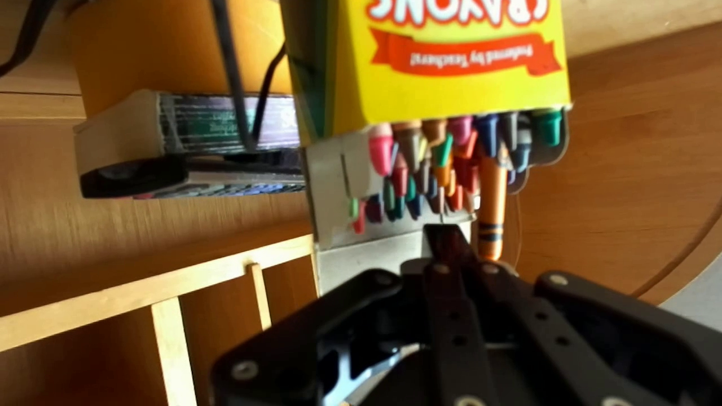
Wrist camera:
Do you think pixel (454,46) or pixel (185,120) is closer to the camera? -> pixel (454,46)
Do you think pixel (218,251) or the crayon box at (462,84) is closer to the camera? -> crayon box at (462,84)
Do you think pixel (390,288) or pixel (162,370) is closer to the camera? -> pixel (390,288)
